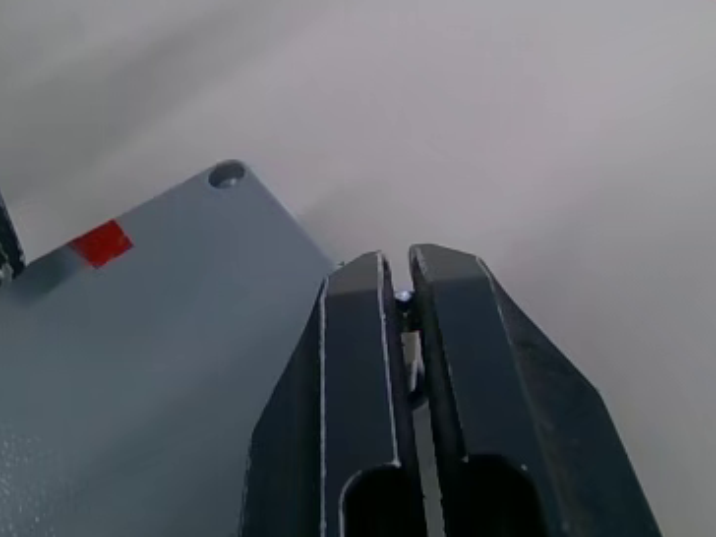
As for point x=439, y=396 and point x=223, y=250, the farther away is point x=223, y=250.
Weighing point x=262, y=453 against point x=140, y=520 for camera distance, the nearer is point x=262, y=453.
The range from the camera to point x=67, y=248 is 14 cm.
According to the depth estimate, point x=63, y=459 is 11 cm from the camera.
